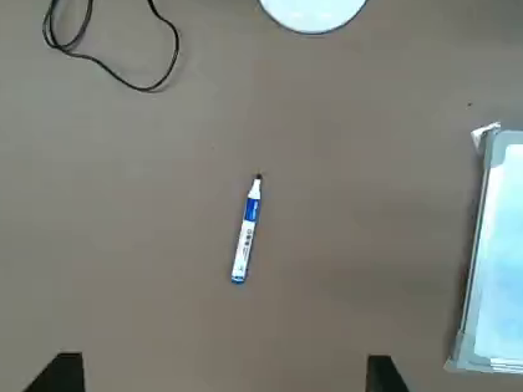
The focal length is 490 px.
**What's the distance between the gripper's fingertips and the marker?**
17.0 inches

